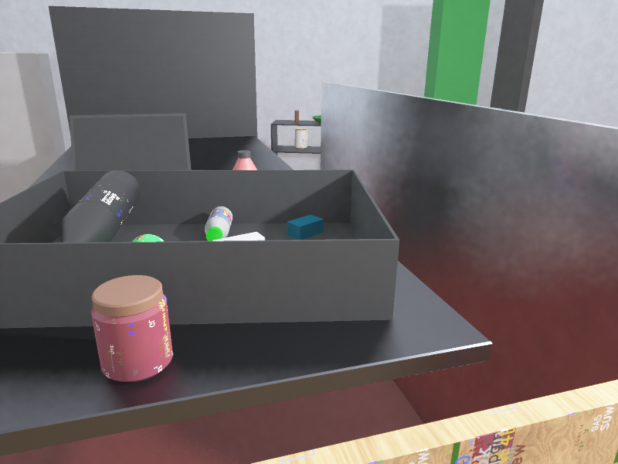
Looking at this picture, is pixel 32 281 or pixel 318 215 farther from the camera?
pixel 318 215

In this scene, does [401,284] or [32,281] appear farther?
[401,284]

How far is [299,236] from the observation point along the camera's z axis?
2.970ft

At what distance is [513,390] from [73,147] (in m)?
1.30

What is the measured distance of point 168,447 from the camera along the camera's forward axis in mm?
1385

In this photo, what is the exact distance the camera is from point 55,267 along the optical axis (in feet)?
1.92

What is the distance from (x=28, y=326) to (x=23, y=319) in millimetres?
12

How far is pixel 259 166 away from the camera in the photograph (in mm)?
1530

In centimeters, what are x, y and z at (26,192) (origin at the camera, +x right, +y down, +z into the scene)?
(-49.1, -6.8, 79.9)

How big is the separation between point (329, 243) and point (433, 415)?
1.05 meters

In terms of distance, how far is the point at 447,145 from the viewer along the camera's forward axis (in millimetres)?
1215

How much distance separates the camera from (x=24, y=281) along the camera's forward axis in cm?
59.0

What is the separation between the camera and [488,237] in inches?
42.83

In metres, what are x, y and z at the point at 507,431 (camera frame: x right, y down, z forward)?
(0.135, 0.135, 0.312)

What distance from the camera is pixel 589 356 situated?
2.768 ft

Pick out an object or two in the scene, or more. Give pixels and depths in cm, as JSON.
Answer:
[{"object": "jar", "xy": [131, 328], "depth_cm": 48.5}, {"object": "bottle", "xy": [101, 209], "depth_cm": 72.3}, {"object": "block", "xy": [305, 227], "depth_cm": 90.9}]

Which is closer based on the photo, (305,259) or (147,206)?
(305,259)

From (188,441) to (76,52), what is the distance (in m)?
1.51
